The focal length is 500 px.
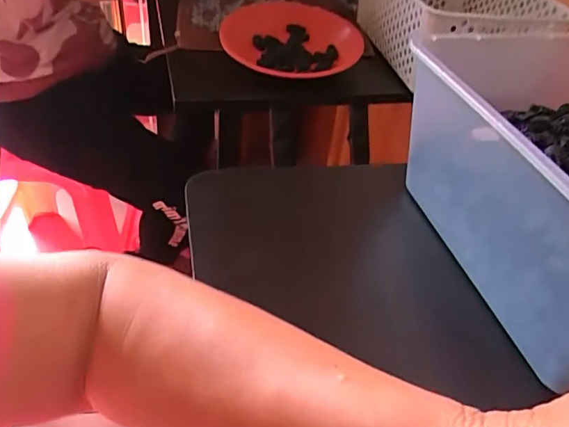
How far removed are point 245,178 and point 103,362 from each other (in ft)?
0.957

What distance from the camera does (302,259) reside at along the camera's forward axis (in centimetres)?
61.4

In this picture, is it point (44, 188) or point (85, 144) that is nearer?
point (85, 144)

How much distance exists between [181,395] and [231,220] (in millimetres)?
343

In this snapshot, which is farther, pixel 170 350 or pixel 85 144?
pixel 85 144

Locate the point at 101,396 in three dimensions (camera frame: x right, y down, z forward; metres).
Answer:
(-0.095, 0.095, 0.258)

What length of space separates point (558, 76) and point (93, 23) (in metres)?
0.810

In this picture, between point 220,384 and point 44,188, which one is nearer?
point 220,384

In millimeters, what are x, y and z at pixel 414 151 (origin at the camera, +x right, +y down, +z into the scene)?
(122, -59, 478)

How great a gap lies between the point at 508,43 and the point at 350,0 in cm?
48.6

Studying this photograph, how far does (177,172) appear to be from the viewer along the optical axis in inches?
44.22

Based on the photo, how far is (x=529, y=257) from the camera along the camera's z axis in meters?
0.347

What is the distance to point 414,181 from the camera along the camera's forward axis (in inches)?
19.30

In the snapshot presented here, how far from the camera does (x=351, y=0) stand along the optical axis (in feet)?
3.130

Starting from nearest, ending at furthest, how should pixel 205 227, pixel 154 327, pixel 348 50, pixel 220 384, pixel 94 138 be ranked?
pixel 220 384
pixel 154 327
pixel 205 227
pixel 348 50
pixel 94 138

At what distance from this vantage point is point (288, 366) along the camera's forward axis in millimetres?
228

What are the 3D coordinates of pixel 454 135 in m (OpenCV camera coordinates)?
(0.134, -0.062, 0.403)

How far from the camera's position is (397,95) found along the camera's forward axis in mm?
701

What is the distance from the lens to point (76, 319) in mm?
247

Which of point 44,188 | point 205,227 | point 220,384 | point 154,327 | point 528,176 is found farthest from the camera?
point 44,188

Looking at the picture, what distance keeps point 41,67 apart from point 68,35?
5.10 inches

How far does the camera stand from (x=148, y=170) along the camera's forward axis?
3.744ft

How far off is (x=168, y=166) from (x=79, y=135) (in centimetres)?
20.6
